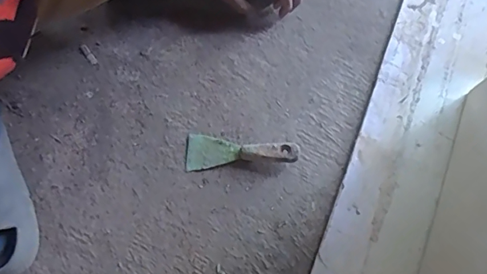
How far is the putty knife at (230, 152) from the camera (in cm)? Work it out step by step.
Opposite edges: (186, 152), (299, 152)
Real size across the view ≈ 16.3 cm
Apparent size = 299 - 186 = 113 px
Focal length ≈ 450 px
Depth = focal length * real size / apparent size = 450 * 16.3 / 113 = 64.9 cm
